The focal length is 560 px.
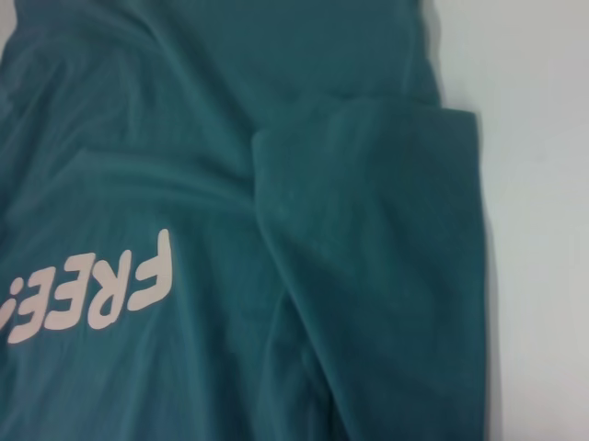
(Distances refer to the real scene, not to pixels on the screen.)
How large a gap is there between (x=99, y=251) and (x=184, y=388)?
0.138 meters

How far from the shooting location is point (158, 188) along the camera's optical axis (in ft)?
1.194

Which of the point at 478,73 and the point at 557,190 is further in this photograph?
the point at 478,73

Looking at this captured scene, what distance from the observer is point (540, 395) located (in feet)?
0.639

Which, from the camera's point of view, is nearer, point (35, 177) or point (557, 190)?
point (557, 190)

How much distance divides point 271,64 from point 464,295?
20.4 cm

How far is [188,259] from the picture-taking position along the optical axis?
1.039 ft

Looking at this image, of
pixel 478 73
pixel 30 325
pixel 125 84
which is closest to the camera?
pixel 478 73

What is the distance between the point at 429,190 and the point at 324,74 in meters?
0.116

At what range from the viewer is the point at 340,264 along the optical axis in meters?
0.240

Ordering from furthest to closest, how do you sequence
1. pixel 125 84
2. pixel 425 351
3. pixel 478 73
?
1. pixel 125 84
2. pixel 478 73
3. pixel 425 351

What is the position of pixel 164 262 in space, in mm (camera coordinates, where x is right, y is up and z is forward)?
(-80, -23, 330)

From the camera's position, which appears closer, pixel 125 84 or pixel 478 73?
pixel 478 73

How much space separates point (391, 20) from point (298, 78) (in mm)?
62

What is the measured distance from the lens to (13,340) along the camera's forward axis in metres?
0.382

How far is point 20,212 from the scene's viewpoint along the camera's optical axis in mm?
456

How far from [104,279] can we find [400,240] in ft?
0.681

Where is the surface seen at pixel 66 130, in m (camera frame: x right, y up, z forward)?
(-0.198, 0.079, 0.478)

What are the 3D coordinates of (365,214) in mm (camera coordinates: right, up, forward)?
(29, 4, 243)

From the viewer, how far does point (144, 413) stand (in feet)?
0.930

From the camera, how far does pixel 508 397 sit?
200mm

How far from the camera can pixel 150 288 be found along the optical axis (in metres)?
0.327

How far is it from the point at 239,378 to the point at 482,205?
0.445 ft
